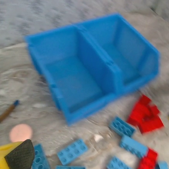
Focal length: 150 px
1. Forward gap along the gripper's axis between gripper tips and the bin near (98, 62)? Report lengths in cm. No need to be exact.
I'd say 33 cm.
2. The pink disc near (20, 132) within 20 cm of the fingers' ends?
No
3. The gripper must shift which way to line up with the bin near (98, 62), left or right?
That's left.
